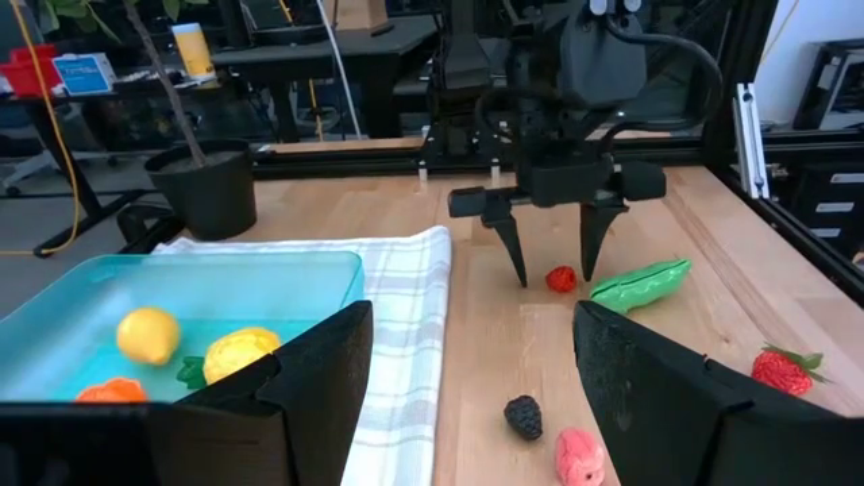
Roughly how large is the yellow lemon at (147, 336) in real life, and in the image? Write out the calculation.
Actual size ≈ 4.3 cm
Edges: (144, 363), (152, 308)
Size in the image = √((152 − 144)² + (363 − 308)²) = 56 px
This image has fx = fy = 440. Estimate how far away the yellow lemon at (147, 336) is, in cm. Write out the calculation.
Distance from the camera = focal length × actual size ÷ size in the image = 440 × 4.3 ÷ 56 = 33.8 cm
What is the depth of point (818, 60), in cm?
281.7
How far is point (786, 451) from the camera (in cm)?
4.8
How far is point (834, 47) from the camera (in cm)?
271.9
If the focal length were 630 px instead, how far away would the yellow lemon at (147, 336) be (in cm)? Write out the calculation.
Distance from the camera = focal length × actual size ÷ size in the image = 630 × 4.3 ÷ 56 = 48.4 cm
